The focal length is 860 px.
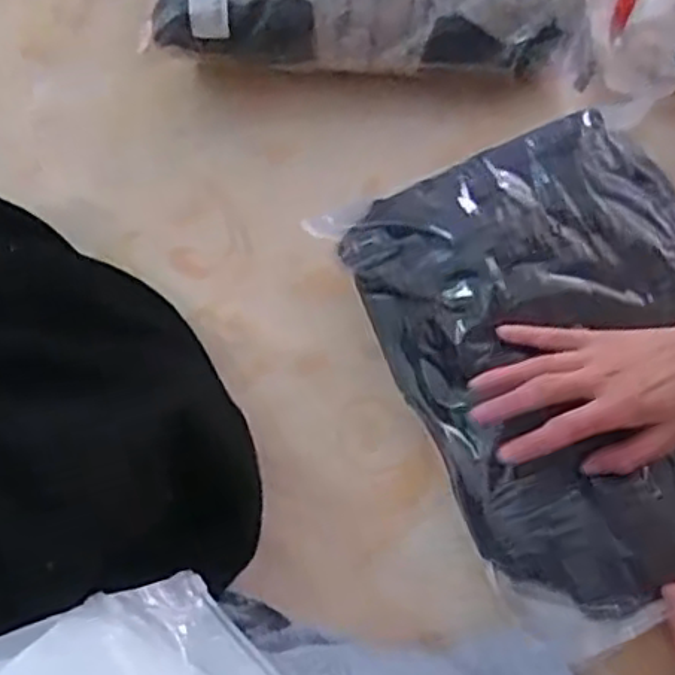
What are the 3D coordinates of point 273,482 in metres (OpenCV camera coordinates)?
(-0.048, 0.108, 0.627)

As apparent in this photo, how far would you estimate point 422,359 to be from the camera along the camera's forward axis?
24.19 inches

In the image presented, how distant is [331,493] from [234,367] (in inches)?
5.11

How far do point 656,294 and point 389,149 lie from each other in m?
0.26

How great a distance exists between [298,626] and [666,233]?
15.07 inches

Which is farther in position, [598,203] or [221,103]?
[221,103]

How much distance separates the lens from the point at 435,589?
583mm

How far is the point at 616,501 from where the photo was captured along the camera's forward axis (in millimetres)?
574

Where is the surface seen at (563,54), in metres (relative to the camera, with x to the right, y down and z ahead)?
(0.184, -0.227, 0.724)

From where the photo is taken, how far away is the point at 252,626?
580 millimetres

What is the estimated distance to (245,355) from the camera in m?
0.67

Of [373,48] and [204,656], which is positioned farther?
[373,48]

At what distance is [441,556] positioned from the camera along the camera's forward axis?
58.6cm

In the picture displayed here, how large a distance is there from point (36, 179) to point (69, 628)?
41.6cm

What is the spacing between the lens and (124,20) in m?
0.84

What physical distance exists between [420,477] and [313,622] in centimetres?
12.5

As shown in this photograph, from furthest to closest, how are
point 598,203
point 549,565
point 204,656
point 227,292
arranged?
point 227,292 > point 598,203 > point 549,565 > point 204,656

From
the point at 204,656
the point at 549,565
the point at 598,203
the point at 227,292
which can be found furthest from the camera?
the point at 227,292

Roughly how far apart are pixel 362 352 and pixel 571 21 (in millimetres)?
316

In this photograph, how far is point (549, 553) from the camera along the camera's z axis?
572mm

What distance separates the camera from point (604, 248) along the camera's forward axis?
0.62 metres

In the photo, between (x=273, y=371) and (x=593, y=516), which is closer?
(x=593, y=516)

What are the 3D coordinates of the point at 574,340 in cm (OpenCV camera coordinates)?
(16.2, 0.4, 59.1)
